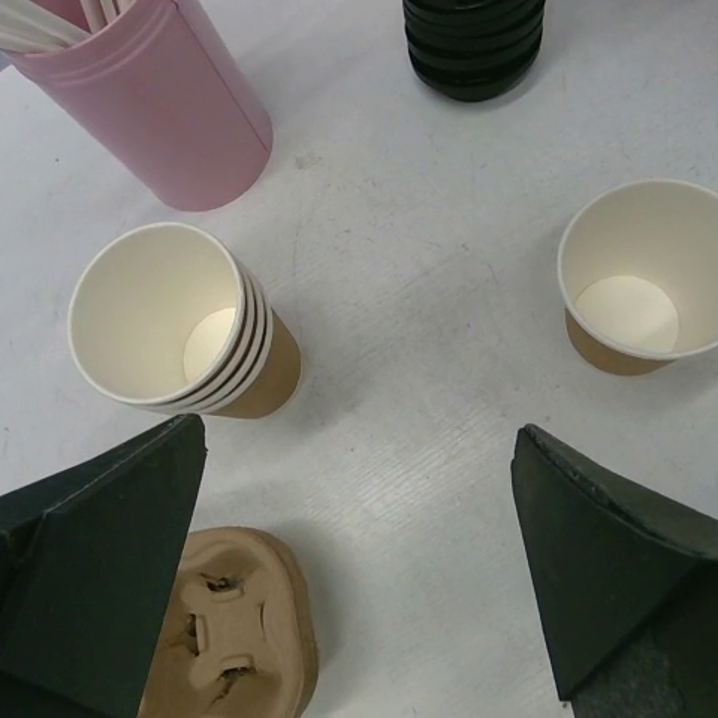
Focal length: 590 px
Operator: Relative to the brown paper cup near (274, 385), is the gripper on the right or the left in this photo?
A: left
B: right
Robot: B
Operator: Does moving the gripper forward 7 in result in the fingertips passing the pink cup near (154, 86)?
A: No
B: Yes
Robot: A
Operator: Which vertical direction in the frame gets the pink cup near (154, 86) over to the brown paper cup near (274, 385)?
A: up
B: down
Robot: B
